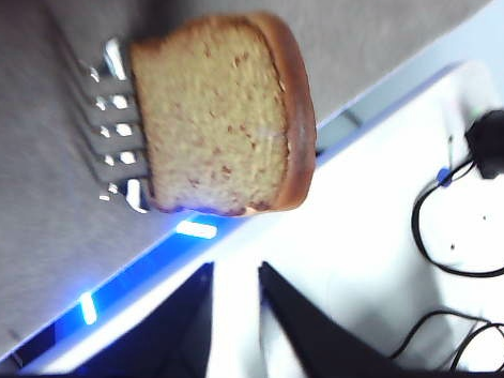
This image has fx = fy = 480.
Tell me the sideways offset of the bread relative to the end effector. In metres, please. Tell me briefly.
Roughly 0.007 meters to the left.
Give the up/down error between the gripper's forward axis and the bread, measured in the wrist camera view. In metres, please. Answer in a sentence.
Go 0.029 meters up.
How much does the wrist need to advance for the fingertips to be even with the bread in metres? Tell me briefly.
0.138 meters more.
